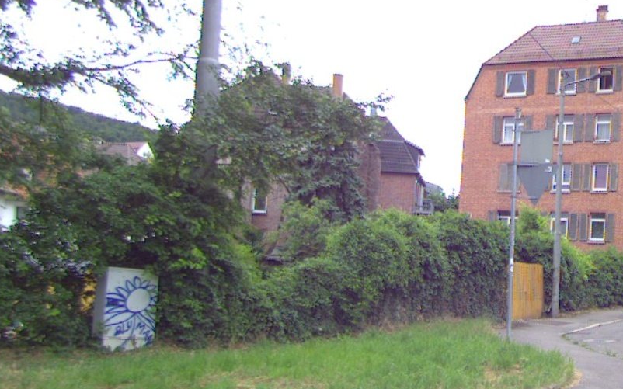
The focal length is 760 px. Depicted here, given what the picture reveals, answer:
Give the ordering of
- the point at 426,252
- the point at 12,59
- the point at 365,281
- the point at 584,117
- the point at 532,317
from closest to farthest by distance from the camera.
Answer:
the point at 12,59
the point at 365,281
the point at 426,252
the point at 532,317
the point at 584,117

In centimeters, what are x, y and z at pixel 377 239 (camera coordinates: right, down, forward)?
(131, 85, 1527)

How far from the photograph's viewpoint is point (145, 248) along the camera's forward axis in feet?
40.1

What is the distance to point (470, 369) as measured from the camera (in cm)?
925

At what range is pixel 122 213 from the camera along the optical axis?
11889 mm

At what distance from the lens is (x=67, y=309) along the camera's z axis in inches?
484

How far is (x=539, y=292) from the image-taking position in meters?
24.7

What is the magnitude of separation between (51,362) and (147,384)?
1.98 m

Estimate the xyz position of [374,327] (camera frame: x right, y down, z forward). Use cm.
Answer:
(124, 247, 1488)

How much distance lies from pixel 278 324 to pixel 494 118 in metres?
38.5

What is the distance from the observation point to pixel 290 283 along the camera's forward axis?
14.4 meters

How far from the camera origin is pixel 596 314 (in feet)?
80.2

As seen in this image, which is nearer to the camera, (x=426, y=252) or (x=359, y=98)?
(x=359, y=98)

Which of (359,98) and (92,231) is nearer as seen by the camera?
(92,231)

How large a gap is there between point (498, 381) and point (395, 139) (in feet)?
197

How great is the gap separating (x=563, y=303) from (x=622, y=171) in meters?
20.5

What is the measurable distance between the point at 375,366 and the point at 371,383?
112 centimetres

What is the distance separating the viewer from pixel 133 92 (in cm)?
1557

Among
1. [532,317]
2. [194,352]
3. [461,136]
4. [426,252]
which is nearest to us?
[194,352]

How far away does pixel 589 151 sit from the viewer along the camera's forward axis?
4571cm

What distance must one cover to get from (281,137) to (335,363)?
4.03 metres

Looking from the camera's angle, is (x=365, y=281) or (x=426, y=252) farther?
(x=426, y=252)

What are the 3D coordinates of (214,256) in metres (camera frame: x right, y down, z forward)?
(-1.46, 0.95, 12.60)
